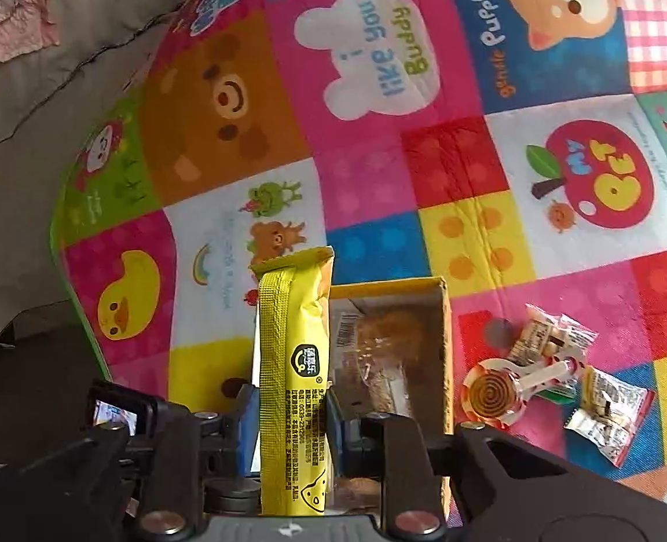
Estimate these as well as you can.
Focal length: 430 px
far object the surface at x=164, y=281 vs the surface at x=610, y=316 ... the surface at x=164, y=281
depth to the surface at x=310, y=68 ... 424 millimetres
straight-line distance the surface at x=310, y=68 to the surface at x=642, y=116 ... 384 millimetres
